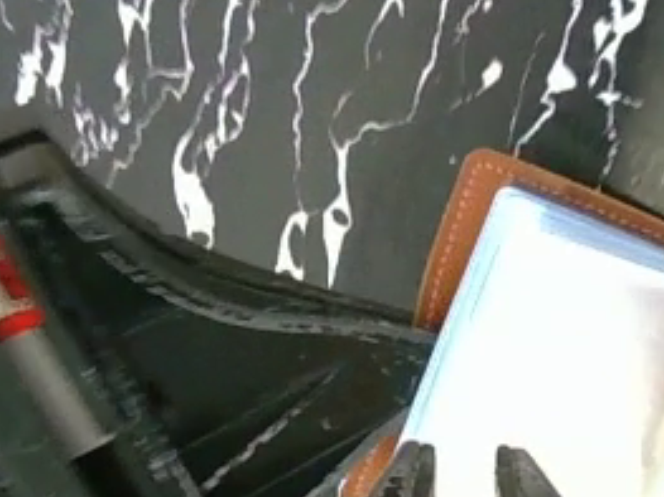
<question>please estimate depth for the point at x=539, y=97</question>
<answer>The point at x=539, y=97 sits about 0.261 m away.</answer>
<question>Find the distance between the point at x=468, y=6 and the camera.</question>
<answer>About 0.274 m.</answer>
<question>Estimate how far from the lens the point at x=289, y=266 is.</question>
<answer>Around 0.320 m.</answer>
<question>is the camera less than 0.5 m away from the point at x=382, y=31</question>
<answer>yes</answer>
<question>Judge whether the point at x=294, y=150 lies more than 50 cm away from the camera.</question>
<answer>no</answer>
